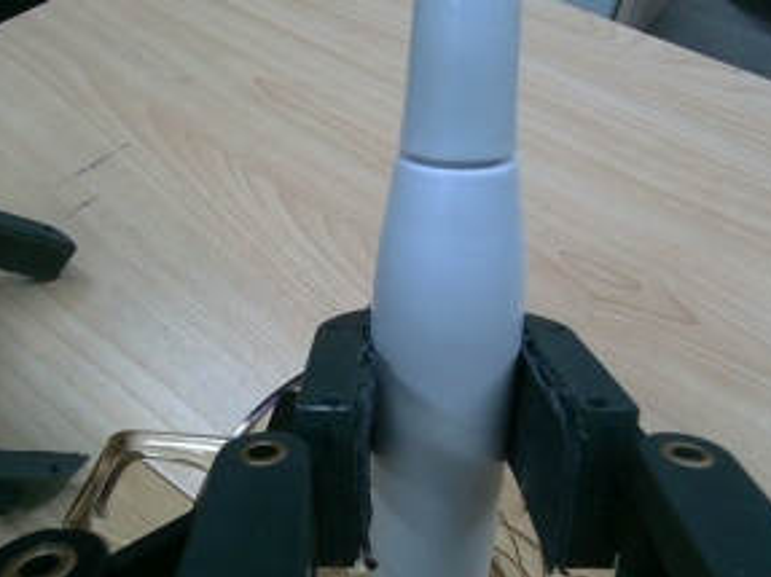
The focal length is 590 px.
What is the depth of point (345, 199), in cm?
27.1
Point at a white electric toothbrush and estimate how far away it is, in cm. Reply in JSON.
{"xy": [447, 315], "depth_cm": 8.4}
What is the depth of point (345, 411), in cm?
7.4
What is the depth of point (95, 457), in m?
0.206
